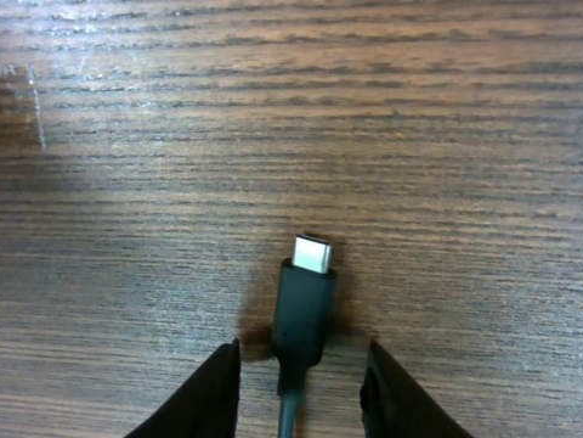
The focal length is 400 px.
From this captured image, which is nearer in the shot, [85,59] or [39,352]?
[85,59]

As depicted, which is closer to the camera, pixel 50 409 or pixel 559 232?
pixel 559 232

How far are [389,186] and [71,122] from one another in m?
0.07

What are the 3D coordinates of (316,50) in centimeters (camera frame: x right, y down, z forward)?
(0.5, -3.1, 7.3)

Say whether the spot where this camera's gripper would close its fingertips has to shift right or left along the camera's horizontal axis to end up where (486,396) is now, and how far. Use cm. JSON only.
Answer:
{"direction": "right", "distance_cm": 4.4}

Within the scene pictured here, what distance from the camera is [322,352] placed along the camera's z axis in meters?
0.10

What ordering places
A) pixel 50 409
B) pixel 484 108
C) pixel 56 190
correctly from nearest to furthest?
pixel 484 108 → pixel 56 190 → pixel 50 409

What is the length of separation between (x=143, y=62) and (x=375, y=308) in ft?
0.23

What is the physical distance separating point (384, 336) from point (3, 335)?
103mm

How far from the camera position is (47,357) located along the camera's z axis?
110mm

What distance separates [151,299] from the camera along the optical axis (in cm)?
9.8

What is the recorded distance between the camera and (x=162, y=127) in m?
0.08

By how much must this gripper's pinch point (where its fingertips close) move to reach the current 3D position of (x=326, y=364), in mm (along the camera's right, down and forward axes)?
(6, 1, 1)

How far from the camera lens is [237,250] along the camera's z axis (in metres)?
0.09

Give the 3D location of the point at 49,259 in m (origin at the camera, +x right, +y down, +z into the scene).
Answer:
(-0.060, 0.010, 0.099)

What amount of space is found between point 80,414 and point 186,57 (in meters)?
0.10

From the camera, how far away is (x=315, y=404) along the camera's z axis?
0.327ft

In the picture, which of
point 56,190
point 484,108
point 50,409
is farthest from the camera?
point 50,409

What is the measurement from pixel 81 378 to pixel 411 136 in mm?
108

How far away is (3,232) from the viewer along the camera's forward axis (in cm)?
9.8

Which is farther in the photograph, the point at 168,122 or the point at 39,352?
the point at 39,352

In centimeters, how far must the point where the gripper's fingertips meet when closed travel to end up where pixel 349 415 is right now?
2.0

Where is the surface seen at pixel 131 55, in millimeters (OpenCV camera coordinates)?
(-32, -33, 79)

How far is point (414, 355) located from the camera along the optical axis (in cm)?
9.2

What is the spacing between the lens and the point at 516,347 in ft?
0.28

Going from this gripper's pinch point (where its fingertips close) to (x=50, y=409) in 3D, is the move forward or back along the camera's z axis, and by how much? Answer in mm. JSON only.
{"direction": "forward", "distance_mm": 23}
